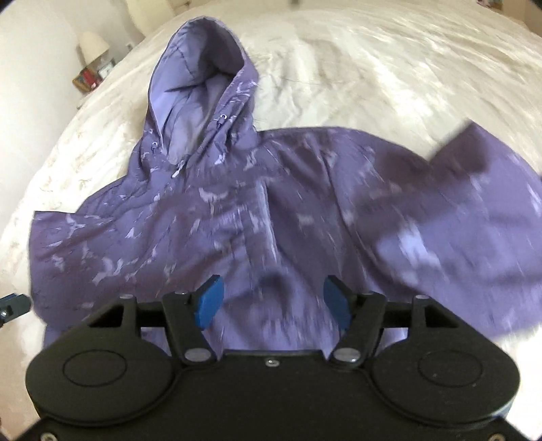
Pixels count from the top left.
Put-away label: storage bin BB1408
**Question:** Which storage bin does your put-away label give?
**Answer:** Bin BB1408

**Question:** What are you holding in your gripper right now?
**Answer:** The gripper doesn't appear to be holding anything.

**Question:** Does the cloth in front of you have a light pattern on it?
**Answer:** Yes, it has small light-coloured marks all over it.

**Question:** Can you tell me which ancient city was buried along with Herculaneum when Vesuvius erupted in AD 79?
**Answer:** Pompeii

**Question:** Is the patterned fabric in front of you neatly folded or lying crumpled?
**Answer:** It is lying crumpled and loosely spread out.

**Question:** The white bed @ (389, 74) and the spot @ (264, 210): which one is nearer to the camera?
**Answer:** the spot @ (264, 210)

